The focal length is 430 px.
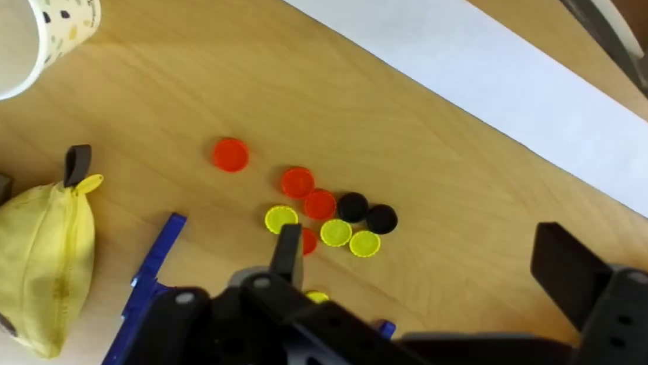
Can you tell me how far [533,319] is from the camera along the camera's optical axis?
496 mm

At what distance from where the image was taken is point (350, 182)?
0.41 metres

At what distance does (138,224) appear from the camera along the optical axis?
1.412ft

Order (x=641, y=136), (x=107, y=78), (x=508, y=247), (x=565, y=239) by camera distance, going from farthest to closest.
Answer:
(x=508, y=247) → (x=641, y=136) → (x=107, y=78) → (x=565, y=239)

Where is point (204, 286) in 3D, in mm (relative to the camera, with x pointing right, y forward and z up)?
(-128, 467, -112)

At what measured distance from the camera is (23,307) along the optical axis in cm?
41.4

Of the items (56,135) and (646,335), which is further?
(56,135)

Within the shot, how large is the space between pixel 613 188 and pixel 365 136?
25.7 centimetres

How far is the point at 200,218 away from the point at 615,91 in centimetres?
40.2

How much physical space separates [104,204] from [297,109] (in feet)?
0.69

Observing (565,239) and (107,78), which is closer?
(565,239)

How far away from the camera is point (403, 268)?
1.511ft

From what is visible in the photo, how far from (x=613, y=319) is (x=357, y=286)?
390 mm

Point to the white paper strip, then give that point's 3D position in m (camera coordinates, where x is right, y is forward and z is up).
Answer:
[477, 65], at (0.132, 0.367, 0.101)

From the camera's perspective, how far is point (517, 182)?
418 mm

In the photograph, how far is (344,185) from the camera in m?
0.42

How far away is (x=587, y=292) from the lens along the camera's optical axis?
125 mm

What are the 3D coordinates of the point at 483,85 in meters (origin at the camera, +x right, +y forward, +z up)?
(0.140, 0.374, 0.085)
